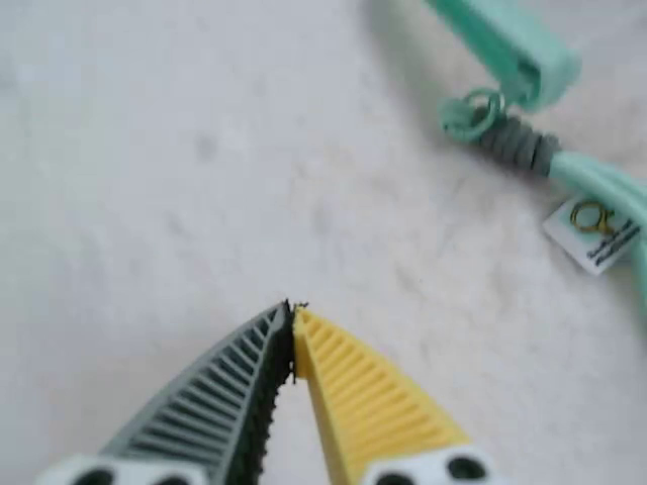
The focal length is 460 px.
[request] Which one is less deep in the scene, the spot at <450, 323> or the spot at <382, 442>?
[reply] spot at <382, 442>
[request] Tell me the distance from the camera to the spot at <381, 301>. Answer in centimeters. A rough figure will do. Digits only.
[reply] 19
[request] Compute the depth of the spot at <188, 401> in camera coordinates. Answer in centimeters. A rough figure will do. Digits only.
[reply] 9
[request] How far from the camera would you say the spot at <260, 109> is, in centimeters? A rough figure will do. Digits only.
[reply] 22
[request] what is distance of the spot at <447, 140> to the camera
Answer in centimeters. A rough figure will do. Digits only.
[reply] 20
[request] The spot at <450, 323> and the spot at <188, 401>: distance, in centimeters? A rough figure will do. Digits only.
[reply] 11
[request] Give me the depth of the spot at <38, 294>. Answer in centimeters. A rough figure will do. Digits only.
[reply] 21
